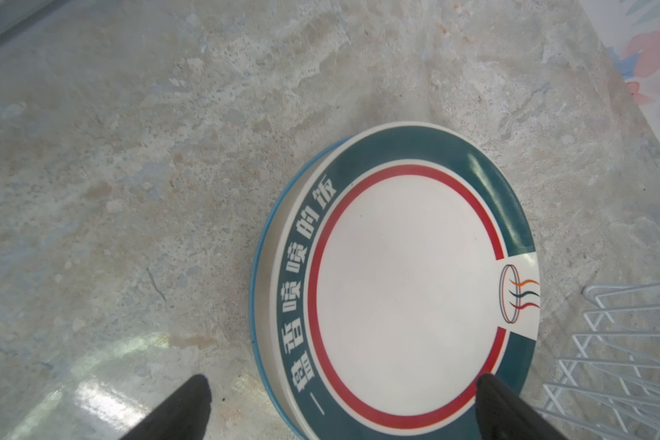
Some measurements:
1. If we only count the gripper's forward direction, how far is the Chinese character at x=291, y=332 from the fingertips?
approximately 41 millimeters
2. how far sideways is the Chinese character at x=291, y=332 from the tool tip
left by 25 millimeters
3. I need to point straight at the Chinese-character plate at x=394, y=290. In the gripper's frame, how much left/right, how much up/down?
right by 39 millimeters, down by 36 millimeters
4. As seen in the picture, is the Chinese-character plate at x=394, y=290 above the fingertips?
yes
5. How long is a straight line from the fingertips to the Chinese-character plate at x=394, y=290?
approximately 110 millimeters
